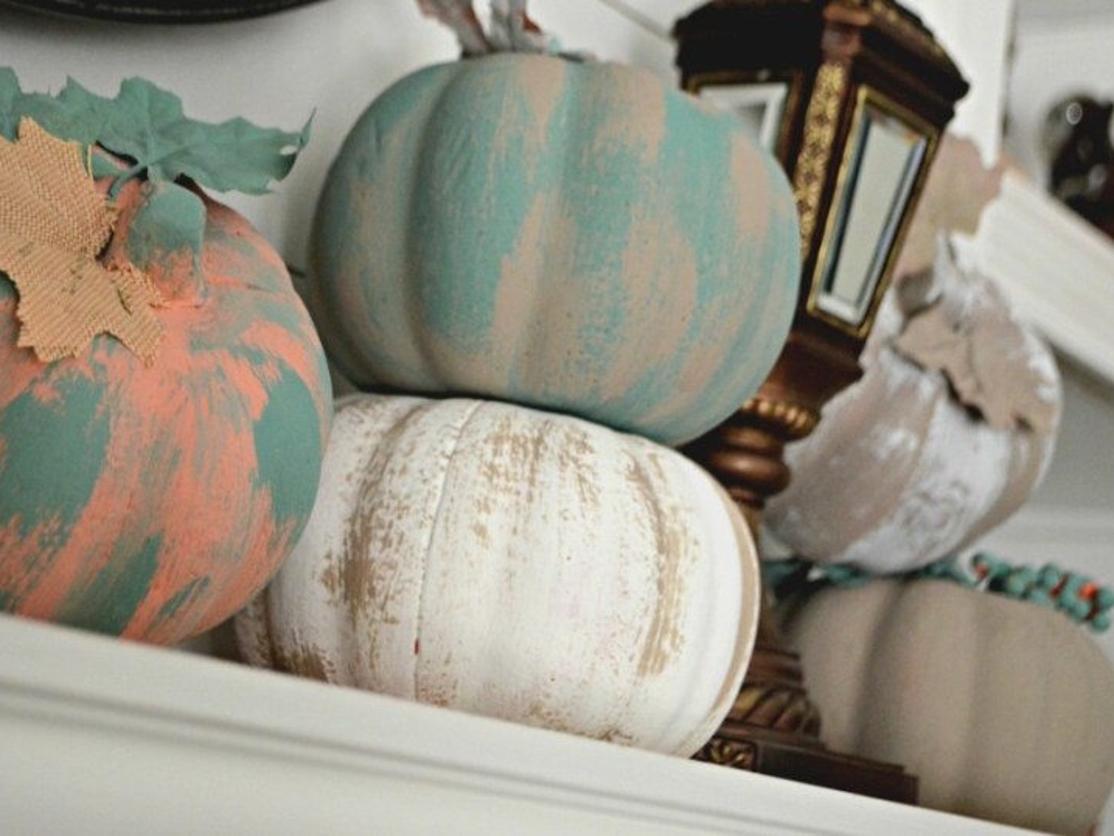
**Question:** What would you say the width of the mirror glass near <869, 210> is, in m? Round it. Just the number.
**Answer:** 0.03

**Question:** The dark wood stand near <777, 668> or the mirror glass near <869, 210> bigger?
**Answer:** dark wood stand

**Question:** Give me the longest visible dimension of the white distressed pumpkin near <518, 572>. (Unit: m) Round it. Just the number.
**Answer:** 0.15

